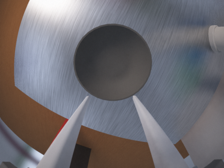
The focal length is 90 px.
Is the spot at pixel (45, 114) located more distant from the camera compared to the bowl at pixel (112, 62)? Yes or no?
Yes
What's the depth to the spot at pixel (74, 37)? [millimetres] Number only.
165
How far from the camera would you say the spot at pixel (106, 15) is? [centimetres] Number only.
14.9
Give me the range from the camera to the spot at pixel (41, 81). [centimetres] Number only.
20.3
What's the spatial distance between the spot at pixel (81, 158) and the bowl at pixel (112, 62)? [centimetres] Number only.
197.2
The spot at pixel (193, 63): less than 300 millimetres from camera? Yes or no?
Yes
